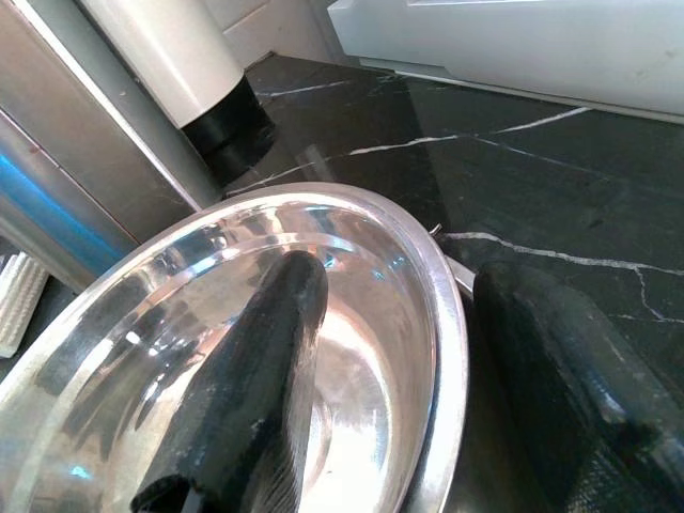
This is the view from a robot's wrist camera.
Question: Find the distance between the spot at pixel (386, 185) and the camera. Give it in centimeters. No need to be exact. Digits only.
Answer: 22

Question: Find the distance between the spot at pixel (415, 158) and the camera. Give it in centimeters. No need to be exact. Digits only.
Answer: 23

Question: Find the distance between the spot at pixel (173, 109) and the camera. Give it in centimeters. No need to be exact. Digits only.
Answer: 30

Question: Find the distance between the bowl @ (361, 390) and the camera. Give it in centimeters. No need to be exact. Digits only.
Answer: 13

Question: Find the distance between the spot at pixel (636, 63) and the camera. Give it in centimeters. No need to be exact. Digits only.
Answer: 19

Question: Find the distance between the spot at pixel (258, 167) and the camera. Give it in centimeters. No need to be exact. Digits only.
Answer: 30

